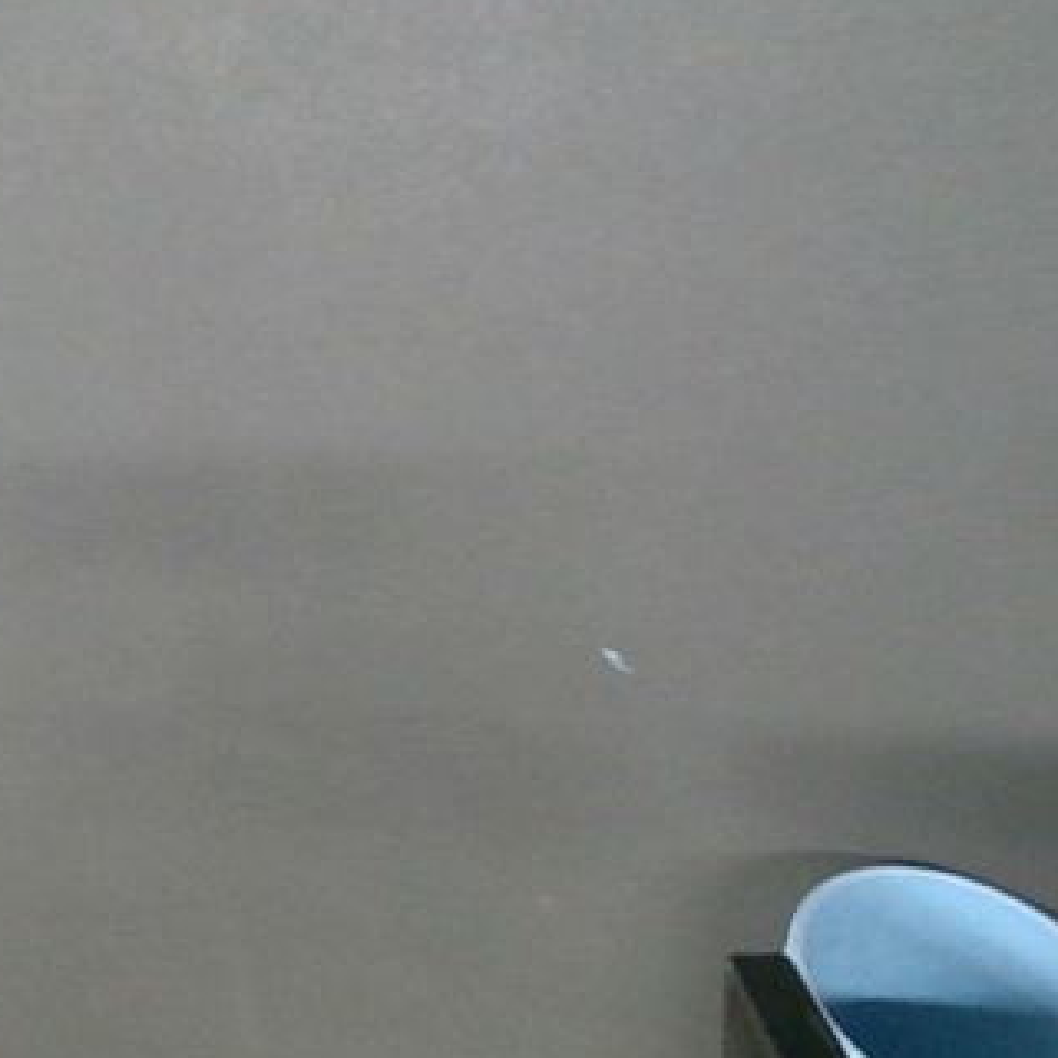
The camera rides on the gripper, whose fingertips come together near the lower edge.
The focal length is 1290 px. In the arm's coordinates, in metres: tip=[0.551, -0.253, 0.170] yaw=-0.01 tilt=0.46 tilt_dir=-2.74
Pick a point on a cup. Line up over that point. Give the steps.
Cup: pixel (960, 996)
Where the gripper would land: (687, 630)
Gap right in the image ≈ 0.070 m
Gap up in the image ≈ -0.083 m
Image right, in the arm's axes = (cos(yaw), sin(yaw)) = (cos(-0.01), sin(-0.01)) = (1.000, -0.010)
Image up, in the arm's axes = (-sin(yaw), cos(yaw)) = (0.010, 1.000)
Move = gap right × image right + gap up × image up = 0.070 × (1.000, -0.010) + (-0.083) × (0.010, 1.000) = (0.069, -0.084) m
Target = tip + move = (0.551, -0.253) + (0.069, -0.084) = (0.620, -0.337) m
Length of the move = √(0.069² + (-0.084)²) = 0.109 m
Lined up already (within 0.02 m)? 0.109 ≥ 0.02, so no
